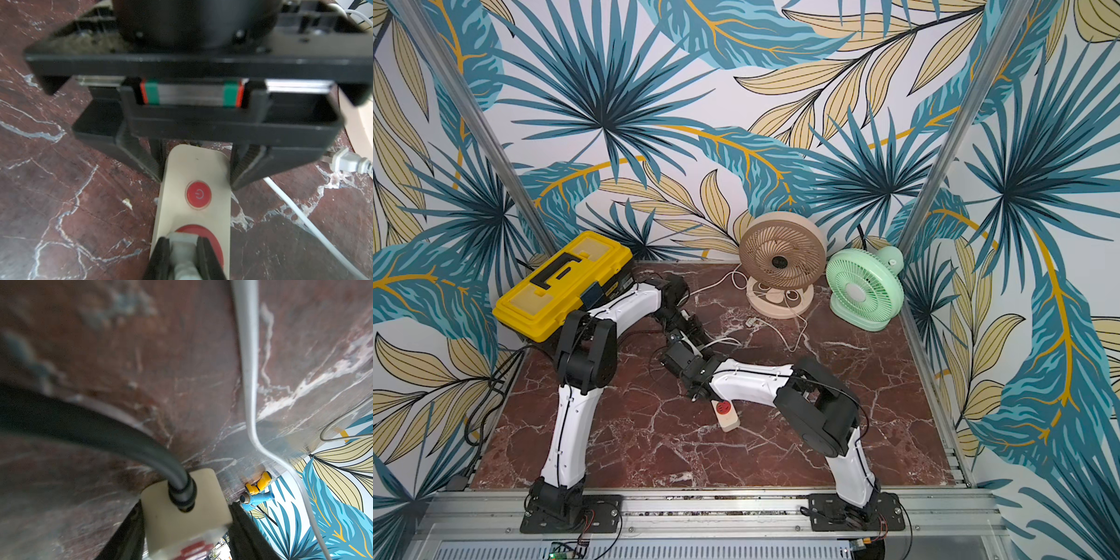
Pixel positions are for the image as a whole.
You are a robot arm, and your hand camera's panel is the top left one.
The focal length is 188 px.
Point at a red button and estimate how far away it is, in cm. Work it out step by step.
Location: (198, 193)
Endpoints: (185, 194), (211, 194)
Span in the image = 211 − 185 = 26 px
Physical span ≈ 1.7 cm
Distance from the camera = focal length × physical span ÷ span in the image = 188 × 1.7 ÷ 26 = 12.3 cm
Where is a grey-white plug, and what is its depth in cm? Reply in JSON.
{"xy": [184, 260], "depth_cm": 7.8}
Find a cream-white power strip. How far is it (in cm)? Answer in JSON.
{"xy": [195, 172], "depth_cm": 12.7}
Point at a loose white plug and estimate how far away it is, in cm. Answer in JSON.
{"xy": [345, 160], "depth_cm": 19.0}
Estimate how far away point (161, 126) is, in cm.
6.3
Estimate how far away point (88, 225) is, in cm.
12.8
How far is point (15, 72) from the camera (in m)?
0.13
